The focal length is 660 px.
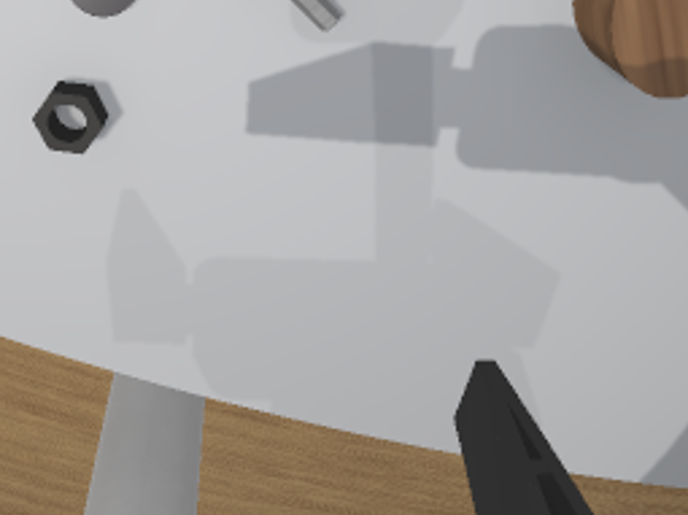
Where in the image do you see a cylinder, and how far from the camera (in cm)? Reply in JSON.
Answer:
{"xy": [659, 6], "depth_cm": 16.7}

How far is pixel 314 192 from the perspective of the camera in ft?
0.71

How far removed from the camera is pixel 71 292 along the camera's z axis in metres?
0.23

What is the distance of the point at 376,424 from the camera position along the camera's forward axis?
289 millimetres

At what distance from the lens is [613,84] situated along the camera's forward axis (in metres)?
0.21

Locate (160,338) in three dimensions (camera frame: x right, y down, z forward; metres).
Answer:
(-0.070, 0.032, 0.246)

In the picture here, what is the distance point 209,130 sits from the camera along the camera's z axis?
0.656 ft

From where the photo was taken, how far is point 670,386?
0.30m

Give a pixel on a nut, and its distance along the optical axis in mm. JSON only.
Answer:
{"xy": [63, 133], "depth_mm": 188}

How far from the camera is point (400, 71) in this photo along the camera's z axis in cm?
19.7

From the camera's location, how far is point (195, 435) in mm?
546
